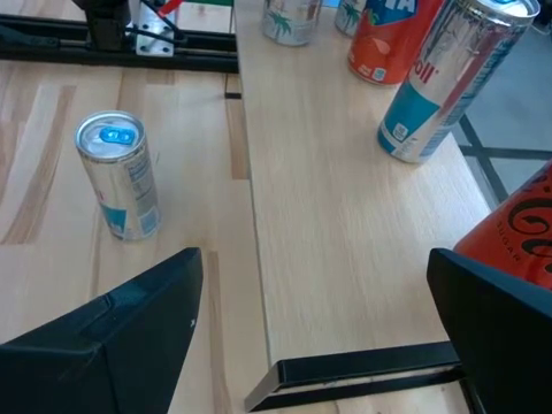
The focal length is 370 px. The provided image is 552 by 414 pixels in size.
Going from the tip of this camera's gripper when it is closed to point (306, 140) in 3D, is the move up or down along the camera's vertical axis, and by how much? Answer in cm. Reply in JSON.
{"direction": "up", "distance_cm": 7.3}

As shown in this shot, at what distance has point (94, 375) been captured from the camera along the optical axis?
0.058 meters

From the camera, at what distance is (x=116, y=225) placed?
0.367 meters

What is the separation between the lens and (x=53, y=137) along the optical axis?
454mm

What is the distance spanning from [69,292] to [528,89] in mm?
2722

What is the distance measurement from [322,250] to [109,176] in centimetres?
17.9

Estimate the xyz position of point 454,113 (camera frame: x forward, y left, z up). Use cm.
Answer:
(26.6, -13.0, 6.8)

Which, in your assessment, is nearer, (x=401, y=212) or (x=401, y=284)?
(x=401, y=284)

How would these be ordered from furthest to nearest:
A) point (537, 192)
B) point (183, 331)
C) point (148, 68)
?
point (148, 68), point (537, 192), point (183, 331)

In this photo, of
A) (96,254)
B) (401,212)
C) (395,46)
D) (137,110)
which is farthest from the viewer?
(137,110)

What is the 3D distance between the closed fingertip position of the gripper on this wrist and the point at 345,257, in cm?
15.3

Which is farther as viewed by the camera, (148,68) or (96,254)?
(148,68)

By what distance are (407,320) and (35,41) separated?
22.24 inches

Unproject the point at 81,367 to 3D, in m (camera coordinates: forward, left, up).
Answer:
(0.054, 0.028, -0.023)

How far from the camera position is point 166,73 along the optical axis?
0.548 metres

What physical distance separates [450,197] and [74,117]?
0.444 metres

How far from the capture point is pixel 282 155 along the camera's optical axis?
0.300m

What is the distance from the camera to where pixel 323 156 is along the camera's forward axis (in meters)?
0.306

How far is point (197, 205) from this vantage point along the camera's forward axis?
432 mm

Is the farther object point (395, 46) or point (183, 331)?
point (395, 46)

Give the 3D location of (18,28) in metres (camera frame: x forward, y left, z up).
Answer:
(0.525, 0.355, 0.247)

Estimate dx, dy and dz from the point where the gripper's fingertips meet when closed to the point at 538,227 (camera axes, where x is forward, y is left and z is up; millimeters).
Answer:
(76, -120, 7)

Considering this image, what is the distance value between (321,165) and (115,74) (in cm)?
37.9

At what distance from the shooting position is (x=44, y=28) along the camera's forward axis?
53.0 centimetres

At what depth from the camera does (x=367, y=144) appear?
322 mm

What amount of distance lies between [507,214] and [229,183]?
314 mm

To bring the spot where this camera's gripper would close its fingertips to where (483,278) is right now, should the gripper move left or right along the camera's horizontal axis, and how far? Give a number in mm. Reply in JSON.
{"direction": "right", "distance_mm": 31}
